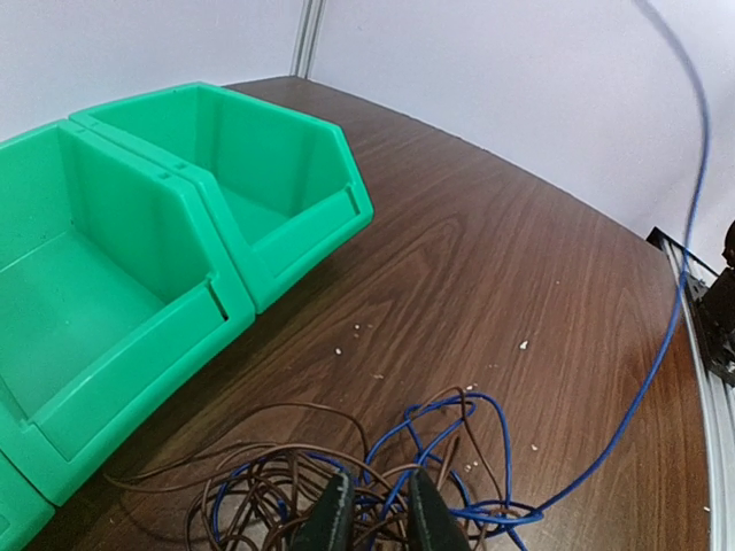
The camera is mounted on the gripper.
how far away is the point at (397, 433) from the camera in this shot
Tell me briefly. About 176 mm.
Of the two, the point at (84, 152) and the point at (379, 138), which one is farther back? Answer in a sentence. The point at (379, 138) is the farther one.
Report the depth value at the point at (379, 332). Tell me briefly. Depth: 222 mm.
what depth is the point at (594, 139) at
Answer in a sentence. That's 484 mm.
Any idea how far the point at (379, 138) is from the point at (254, 90)? Tell me briefly. Roughly 229 mm in a straight line.
Along the viewing direction, how far away is the point at (178, 141)? Tell me briefly. Approximately 266 mm.
What depth does the camera see the point at (254, 90) at? Answer in a sentence. That's 518 mm.
The point at (178, 141) to the point at (84, 152), how far? Tell me briefly. Best guess: 112 mm.
